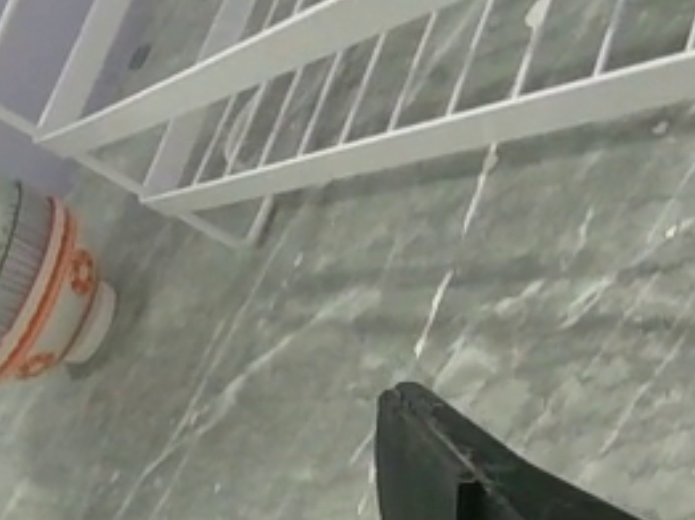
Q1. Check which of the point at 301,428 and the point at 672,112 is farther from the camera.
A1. the point at 301,428

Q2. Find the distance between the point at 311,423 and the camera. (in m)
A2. 0.372 m

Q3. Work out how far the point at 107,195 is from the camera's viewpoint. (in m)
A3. 0.693 m

